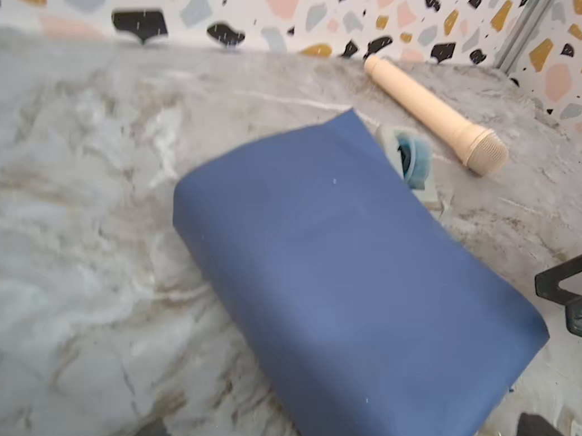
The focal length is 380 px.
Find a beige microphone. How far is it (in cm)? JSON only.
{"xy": [471, 139], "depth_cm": 44.5}
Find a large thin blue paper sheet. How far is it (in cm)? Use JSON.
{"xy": [392, 338], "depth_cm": 19.3}
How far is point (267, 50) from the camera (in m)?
0.541
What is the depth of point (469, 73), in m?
0.683
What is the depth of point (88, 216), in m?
0.271
